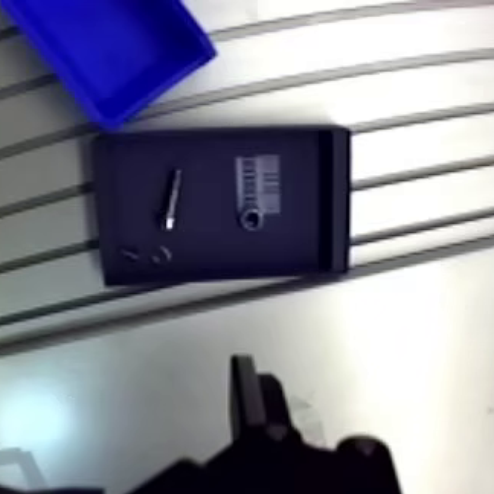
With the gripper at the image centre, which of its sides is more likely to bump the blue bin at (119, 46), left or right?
Left
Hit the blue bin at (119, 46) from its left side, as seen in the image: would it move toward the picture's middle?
Yes
